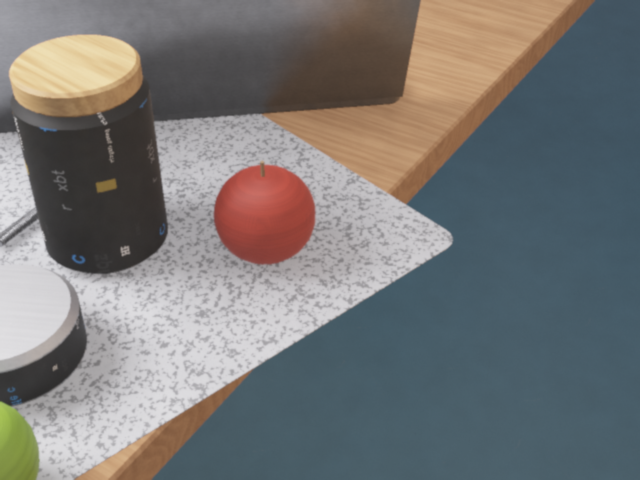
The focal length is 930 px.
Compare the depth of the laptop located at <233, 50> and the spot at pixel <289, 470>; which is closer to the camera?
The laptop located at <233, 50>
Depth check: is the jar located at <90, 152> in front of the bolt located at <18, 226> from the camera's point of view?
Yep
If I'm looking through this camera, how far away is the spot at pixel <172, 165>?
0.668 meters
What distance is the spot at pixel <147, 219> from the camera at?
0.563 meters
Is the spot at pixel <239, 202> nearer to the camera than the spot at pixel <171, 28>, or the other way round?
The spot at pixel <239, 202>
Give me the depth of the spot at pixel <362, 47>.
0.674 meters
what is distance of the spot at pixel <134, 37> to the camera
0.635 meters
